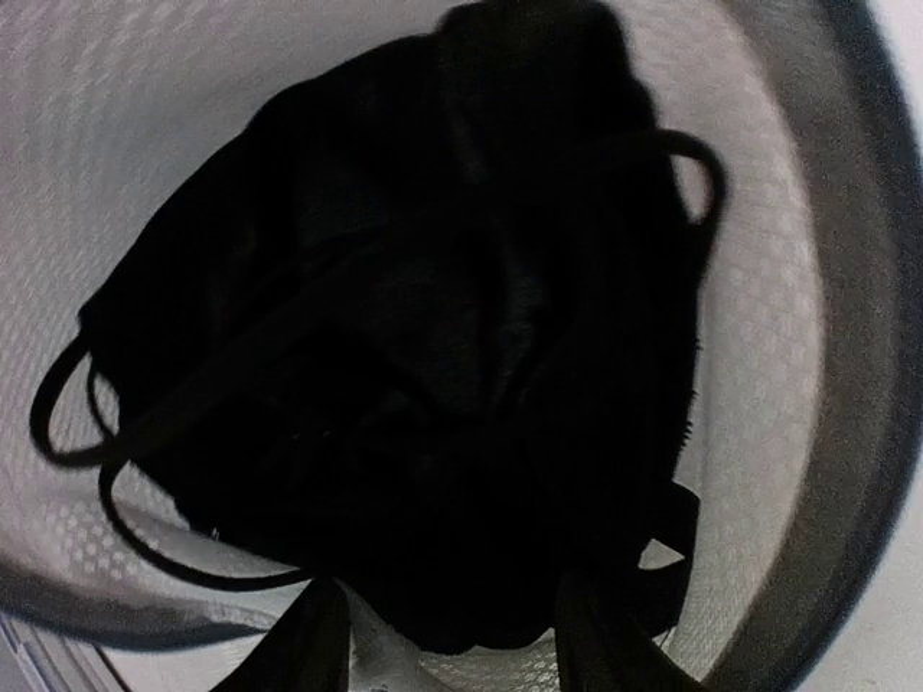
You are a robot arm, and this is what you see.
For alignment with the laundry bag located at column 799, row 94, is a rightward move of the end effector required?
Yes
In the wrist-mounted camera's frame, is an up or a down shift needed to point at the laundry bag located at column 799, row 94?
up
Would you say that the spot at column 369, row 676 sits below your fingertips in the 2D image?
Yes
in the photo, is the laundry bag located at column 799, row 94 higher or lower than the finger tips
Higher
